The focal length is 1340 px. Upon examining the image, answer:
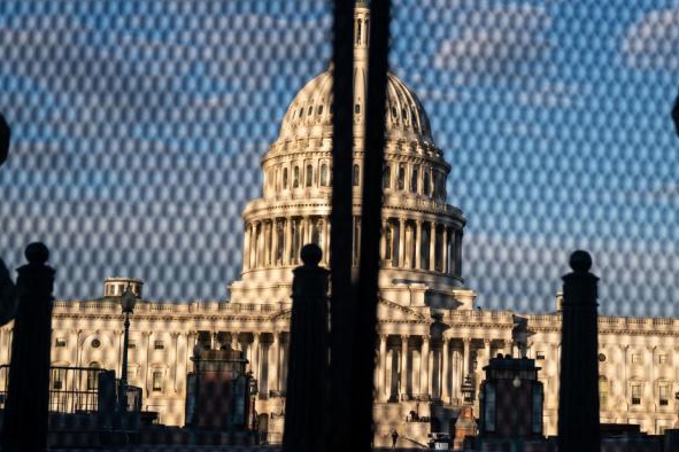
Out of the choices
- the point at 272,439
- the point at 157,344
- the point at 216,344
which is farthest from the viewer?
the point at 272,439

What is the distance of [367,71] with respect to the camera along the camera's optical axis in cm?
445

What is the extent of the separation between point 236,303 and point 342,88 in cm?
784

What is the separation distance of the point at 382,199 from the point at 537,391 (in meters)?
18.5

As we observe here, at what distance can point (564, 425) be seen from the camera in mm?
12106

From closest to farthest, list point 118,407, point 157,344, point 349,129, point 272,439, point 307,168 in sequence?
point 349,129 → point 307,168 → point 118,407 → point 157,344 → point 272,439

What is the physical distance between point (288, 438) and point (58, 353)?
33.4 ft

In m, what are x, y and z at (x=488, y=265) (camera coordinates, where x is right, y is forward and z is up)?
(0.56, 4.98, -0.15)

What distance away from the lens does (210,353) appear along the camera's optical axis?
1689 centimetres

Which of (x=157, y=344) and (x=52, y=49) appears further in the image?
(x=157, y=344)

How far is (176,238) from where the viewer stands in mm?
4945

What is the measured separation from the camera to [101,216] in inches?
198

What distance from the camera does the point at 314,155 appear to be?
808cm

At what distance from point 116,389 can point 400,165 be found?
477 inches

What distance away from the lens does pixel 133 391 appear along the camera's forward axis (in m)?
25.3

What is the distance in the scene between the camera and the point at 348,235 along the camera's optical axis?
448 cm

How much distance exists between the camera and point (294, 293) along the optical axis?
431 inches

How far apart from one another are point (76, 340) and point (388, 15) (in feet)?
29.8

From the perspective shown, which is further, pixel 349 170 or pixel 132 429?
pixel 132 429

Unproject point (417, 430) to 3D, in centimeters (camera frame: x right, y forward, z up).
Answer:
(410, 7039, -1075)

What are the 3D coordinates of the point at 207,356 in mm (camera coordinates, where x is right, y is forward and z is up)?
(-1739, 17744, -1717)

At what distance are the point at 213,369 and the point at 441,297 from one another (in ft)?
177
